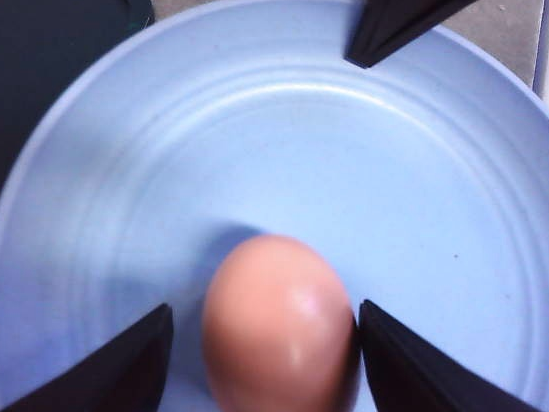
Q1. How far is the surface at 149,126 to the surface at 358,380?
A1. Roughly 0.111 m.

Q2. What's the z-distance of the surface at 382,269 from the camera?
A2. I'd say 0.172 m.

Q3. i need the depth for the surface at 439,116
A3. About 0.184 m.

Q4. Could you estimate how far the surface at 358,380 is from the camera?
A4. It's roughly 0.122 m from the lens.

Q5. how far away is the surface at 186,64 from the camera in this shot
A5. About 0.164 m from the camera.

